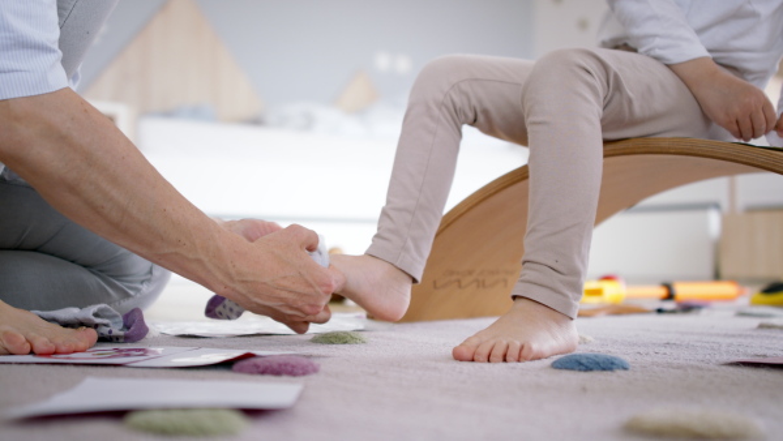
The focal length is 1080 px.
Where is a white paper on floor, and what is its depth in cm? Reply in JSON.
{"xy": [257, 326], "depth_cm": 145.8}
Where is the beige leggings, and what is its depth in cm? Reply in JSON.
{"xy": [552, 137], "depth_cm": 120.8}
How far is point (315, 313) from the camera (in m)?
1.208
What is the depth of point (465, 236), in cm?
159.8
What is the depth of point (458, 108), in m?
1.417
